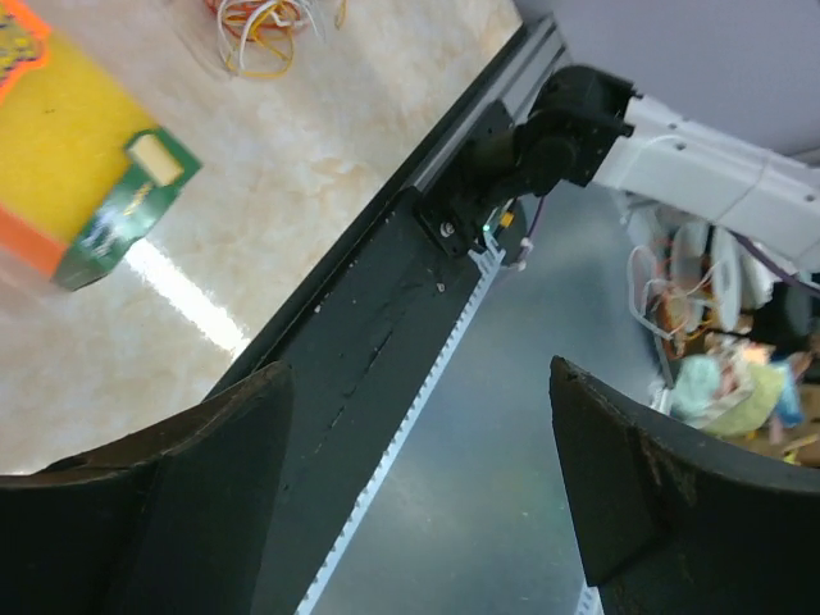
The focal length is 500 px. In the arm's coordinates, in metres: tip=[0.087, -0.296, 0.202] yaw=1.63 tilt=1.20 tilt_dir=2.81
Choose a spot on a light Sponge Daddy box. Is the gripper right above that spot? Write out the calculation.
Light Sponge Daddy box: pixel (92, 172)
Going straight down, the gripper lands at: (188, 383)
Gap right in the image: about -0.070 m
Gap up in the image: about 0.082 m
Image right, in the arm's axes = (cos(yaw), sin(yaw)) = (cos(1.63), sin(1.63)) = (-0.059, 0.998)
Image up, in the arm's axes = (-sin(yaw), cos(yaw)) = (-0.998, -0.059)
Move = gap right * image right + gap up * image up = -0.070 * (-0.059, 0.998) + 0.082 * (-0.998, -0.059) = (-0.078, -0.075) m
Goal = tip + move = (0.087, -0.296) + (-0.078, -0.075) = (0.009, -0.371) m
Distance to move = sqrt((-0.078)^2 + (-0.075)^2) = 0.108 m
Lined up (within 0.02 m)? 0.108 >= 0.02, so no
